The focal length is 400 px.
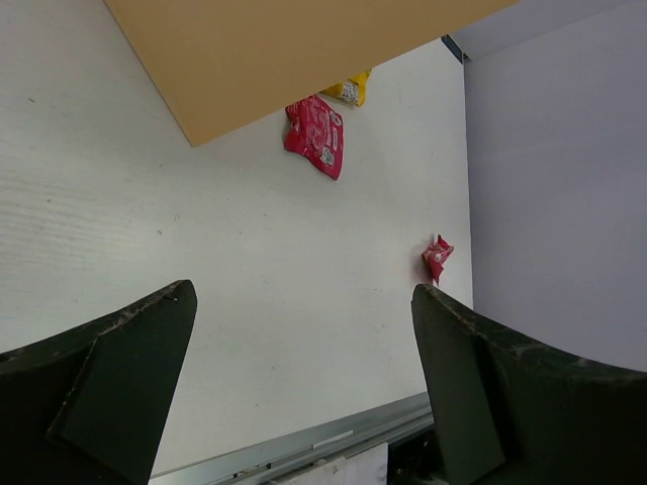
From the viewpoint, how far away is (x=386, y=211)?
1.905 feet

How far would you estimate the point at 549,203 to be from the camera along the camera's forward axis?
776 millimetres

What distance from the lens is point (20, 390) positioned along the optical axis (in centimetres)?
6.4

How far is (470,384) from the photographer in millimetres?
93

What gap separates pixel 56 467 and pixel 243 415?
314mm

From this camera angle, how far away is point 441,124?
74.8cm

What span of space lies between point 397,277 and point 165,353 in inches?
19.53

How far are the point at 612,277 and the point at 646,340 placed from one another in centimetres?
11.3

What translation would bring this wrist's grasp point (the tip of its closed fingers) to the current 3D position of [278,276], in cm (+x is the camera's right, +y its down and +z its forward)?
(-3.3, 1.4, 26.4)

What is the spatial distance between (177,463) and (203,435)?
2.8cm

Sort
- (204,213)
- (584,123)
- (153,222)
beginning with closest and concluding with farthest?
(153,222), (204,213), (584,123)

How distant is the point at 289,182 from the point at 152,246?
0.173 m

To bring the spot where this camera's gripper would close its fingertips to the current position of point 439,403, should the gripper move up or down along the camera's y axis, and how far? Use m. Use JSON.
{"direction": "down", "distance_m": 0.030}

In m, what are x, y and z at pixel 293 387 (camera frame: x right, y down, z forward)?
(-0.023, 0.149, 0.417)

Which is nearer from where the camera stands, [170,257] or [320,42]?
[320,42]

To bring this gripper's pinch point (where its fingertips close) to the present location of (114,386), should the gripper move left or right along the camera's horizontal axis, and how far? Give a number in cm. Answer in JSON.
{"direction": "left", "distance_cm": 4.2}

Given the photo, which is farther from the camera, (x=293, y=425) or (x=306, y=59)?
(x=293, y=425)

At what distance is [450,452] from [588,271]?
77.3cm

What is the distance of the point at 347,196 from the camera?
0.512m

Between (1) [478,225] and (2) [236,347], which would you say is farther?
(1) [478,225]

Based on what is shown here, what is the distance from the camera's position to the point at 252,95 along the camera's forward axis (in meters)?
0.285

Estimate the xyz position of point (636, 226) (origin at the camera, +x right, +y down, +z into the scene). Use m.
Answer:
(0.559, -0.034, 0.684)

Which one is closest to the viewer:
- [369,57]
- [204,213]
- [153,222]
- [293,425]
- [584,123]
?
[369,57]

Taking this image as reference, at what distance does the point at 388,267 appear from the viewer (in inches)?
22.50

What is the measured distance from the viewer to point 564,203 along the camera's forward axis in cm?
75.9

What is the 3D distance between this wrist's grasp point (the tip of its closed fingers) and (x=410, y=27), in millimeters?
159

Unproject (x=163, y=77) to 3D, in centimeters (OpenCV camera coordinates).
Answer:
(-12.1, -13.4, 31.3)
